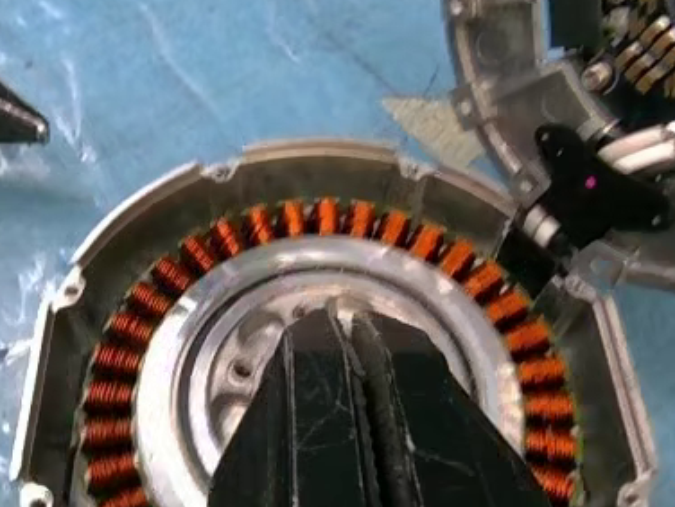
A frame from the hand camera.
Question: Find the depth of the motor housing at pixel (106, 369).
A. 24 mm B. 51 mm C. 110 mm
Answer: C

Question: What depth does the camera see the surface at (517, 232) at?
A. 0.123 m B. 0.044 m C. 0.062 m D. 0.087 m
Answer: A

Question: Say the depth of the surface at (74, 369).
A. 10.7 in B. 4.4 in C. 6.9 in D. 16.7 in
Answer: B

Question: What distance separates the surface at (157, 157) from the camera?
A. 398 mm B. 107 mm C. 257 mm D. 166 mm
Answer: D

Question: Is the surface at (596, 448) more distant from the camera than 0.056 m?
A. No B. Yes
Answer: B

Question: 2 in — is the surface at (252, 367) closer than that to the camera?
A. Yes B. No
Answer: B

